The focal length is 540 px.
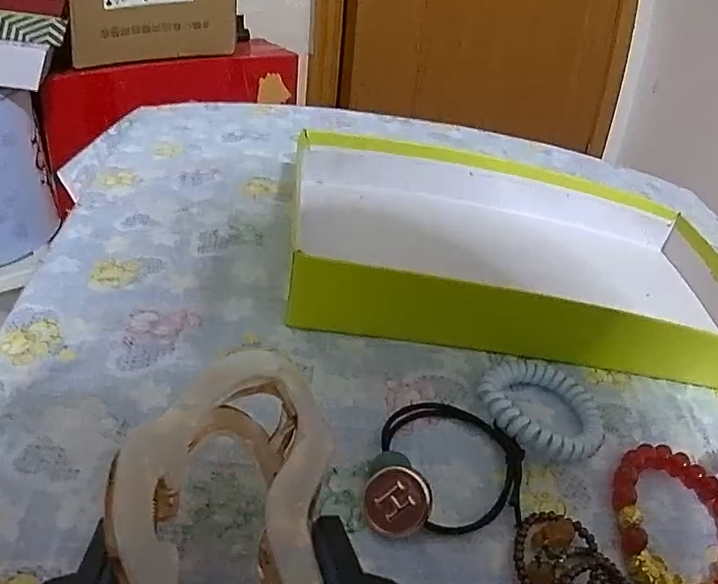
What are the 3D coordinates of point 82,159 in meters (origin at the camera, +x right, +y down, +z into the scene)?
(-0.234, -0.126, 0.426)

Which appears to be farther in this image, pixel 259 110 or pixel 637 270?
pixel 259 110

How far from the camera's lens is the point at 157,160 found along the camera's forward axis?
33.7 centimetres

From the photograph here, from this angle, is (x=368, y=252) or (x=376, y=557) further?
(x=368, y=252)

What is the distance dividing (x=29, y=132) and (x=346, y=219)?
56.4 centimetres

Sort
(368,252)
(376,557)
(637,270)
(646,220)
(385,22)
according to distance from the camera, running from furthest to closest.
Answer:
(385,22)
(646,220)
(637,270)
(368,252)
(376,557)

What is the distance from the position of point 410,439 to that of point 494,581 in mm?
56

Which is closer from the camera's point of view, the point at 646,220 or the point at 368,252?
the point at 368,252

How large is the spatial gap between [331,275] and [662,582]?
0.160 m

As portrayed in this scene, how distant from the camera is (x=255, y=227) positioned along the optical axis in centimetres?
27.7

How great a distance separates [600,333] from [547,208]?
0.497 feet

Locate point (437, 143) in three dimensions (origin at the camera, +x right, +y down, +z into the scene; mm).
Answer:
(69, -124, 442)

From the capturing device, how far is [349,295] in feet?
0.676

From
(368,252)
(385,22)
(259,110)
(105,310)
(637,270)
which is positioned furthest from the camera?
(385,22)

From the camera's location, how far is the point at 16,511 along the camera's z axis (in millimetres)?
124

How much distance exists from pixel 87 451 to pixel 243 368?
0.207 feet

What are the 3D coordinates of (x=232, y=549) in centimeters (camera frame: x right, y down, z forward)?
(-3.2, 7.0, 13.3)

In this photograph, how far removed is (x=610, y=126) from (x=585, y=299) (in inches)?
54.58

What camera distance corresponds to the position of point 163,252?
0.246 metres

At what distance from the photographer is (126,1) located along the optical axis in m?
0.642

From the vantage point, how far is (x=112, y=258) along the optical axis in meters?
0.237

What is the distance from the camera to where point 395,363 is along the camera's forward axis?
20.8 cm

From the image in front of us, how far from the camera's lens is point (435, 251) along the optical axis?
0.283 metres
